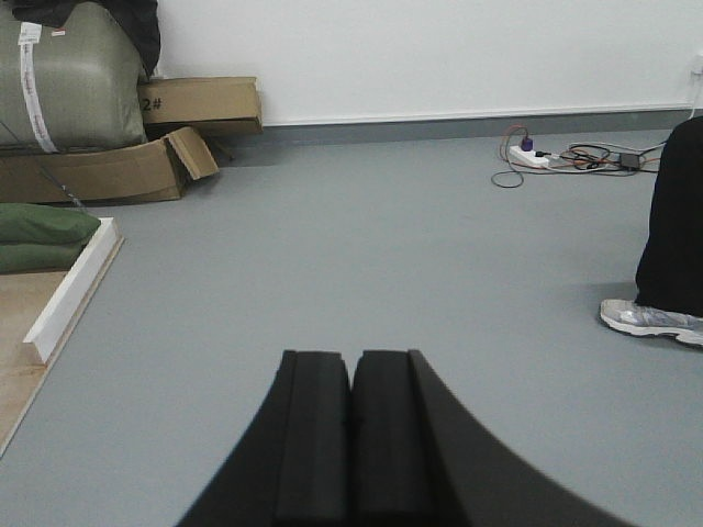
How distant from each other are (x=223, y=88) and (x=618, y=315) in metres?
1.752

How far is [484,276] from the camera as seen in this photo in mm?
1731

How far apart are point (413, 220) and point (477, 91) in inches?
37.66

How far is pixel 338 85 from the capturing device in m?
2.592

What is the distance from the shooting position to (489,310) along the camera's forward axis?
5.199 ft

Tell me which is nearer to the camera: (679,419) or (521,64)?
(679,419)

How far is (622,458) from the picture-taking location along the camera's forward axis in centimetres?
115.1

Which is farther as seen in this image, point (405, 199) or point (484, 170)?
point (484, 170)

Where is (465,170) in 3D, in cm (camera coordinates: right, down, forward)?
(51.1, -33.5, 243.8)

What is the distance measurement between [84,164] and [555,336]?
176.4 cm

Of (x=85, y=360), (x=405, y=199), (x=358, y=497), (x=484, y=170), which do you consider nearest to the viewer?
(x=358, y=497)

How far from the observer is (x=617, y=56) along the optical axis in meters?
2.597

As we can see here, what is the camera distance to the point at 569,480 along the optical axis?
3.631 ft

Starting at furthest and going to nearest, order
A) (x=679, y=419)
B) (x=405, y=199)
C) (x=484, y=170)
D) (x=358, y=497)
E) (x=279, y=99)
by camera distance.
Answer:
(x=279, y=99), (x=484, y=170), (x=405, y=199), (x=679, y=419), (x=358, y=497)

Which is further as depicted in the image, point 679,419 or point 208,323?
point 208,323

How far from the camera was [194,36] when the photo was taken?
7.989 ft

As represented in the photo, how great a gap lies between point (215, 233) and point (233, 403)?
847 millimetres

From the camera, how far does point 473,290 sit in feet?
5.478

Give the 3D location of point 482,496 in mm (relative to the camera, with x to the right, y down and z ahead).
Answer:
(19, 36, 78)

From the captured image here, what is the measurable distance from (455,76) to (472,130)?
291 mm

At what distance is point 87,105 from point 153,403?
123.3cm

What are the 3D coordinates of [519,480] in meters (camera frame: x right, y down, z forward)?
(0.026, 0.036, 0.084)

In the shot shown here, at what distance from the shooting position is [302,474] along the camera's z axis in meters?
0.089
